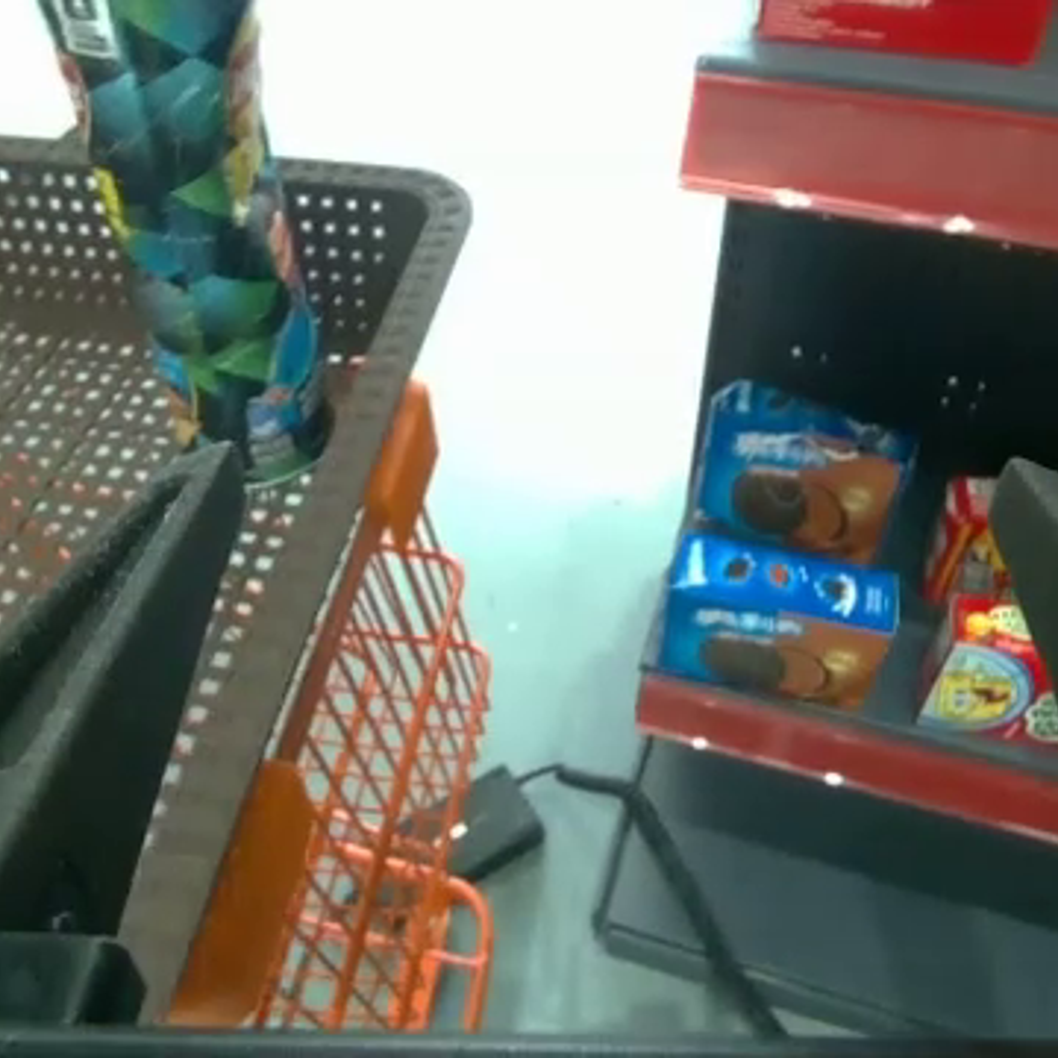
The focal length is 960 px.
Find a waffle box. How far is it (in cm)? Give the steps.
Position in the image: (780, 615)
Edges: (668, 599), (889, 647)
Size in pixels = sqrt((889 - 668)^2 + (647 - 599)^2) = 226 px
Real size: about 13.8 cm
Depth = focal length * real size / size in pixels = 960 * 13.8 / 226 = 58.6 cm
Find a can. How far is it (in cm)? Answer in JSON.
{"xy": [160, 57], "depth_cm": 25.0}
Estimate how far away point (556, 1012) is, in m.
1.012
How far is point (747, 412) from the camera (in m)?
0.707
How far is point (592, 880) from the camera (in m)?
1.101
